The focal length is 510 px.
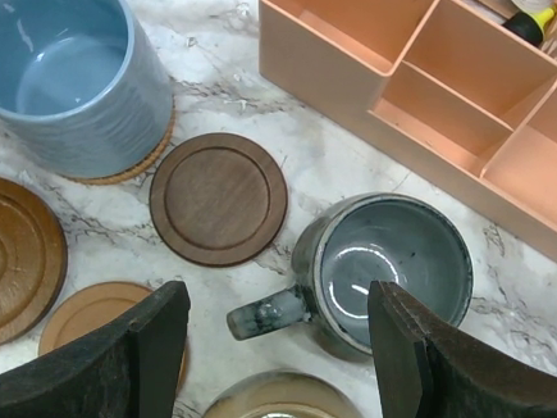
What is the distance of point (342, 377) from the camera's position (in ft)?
1.047

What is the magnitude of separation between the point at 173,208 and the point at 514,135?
0.703 ft

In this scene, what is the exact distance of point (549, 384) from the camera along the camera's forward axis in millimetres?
70

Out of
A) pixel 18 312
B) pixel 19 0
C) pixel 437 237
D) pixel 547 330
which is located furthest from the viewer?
pixel 547 330

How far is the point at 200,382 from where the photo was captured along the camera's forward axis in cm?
31.5

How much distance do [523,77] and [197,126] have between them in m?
0.209

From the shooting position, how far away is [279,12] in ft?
0.894

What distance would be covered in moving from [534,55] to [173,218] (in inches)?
9.26

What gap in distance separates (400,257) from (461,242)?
0.244ft

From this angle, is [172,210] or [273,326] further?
[172,210]

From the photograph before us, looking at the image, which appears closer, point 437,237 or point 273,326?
point 273,326

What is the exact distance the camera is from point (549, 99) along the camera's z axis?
296mm

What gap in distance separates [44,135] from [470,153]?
0.860 ft

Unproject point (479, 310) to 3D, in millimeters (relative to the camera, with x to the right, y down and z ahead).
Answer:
(135, 69, 331)

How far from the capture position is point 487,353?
8.7 centimetres

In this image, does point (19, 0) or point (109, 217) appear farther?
point (109, 217)

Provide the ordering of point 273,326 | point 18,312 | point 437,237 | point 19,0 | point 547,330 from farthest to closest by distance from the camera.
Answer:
point 547,330, point 18,312, point 19,0, point 437,237, point 273,326

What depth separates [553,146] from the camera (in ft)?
1.076

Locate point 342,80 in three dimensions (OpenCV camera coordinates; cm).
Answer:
(3.7, -7.5, 29.6)

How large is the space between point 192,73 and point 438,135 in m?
0.175

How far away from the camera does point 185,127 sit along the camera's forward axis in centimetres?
34.9

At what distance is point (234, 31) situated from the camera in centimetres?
36.4

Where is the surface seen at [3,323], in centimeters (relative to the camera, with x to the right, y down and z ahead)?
(-16.7, 7.0, 30.8)
